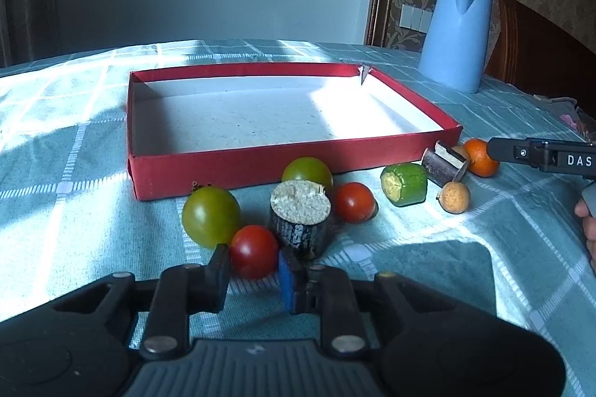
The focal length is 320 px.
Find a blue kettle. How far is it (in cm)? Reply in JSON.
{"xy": [455, 34], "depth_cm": 50.7}
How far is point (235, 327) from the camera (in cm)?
13.5
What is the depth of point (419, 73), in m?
0.606
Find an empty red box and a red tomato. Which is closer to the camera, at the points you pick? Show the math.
Empty red box: pixel (264, 165), depth ≈ 21.9 cm
Red tomato: pixel (253, 251), depth ≈ 13.9 cm
Compare the depths: 13.9 < 21.9
Answer: red tomato
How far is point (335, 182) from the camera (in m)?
0.242
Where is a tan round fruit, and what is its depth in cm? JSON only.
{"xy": [455, 197], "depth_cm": 21.0}
